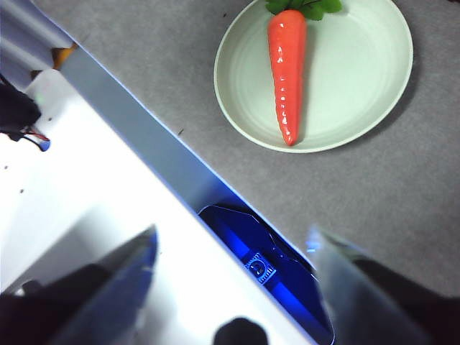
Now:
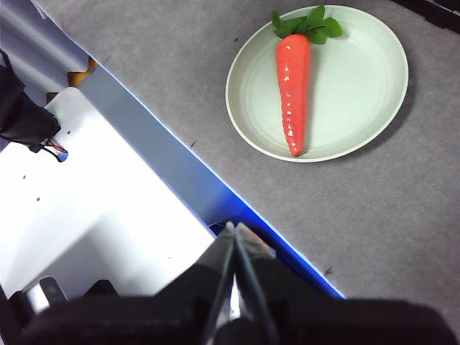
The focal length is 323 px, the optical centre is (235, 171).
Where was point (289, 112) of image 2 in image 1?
[283, 98]
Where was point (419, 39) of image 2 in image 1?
[424, 14]
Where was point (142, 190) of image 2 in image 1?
[129, 181]
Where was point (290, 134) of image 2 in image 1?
[284, 121]
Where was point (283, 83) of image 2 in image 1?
[276, 65]
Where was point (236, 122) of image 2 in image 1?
[226, 108]
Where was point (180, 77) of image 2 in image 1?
[165, 58]
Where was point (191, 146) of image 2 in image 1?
[179, 134]
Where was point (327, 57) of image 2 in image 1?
[324, 35]
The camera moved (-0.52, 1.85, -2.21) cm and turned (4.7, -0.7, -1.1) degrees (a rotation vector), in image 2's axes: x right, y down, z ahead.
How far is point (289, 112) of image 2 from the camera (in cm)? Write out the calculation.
In image 1: (283, 98)
Lens distortion: small
Corrected for the turn = (283, 98) rotated by (-4.7, 0.7, 1.1) degrees = (287, 126)
Parallax in y = 126 - 112 = 14 px
Pixels from centre = 126 - 171 = -45 px
Depth = (focal length * move down - pixels from centre * move ahead) / parallax = (323 * 1.85 - (-45) * (-2.21)) / 14 = (597.55 - 99.45) / 14 = 498.1 / 14 = 35.6 cm
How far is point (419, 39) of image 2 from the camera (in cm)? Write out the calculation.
In image 1: (424, 14)
Lens distortion: small
Corrected for the turn = (424, 14) rotated by (-4.7, 0.7, 1.1) degrees = (425, 48)
Parallax in y = 48 - 39 = 9 px, too small to triangulate
Depth ~ 36.3 cm
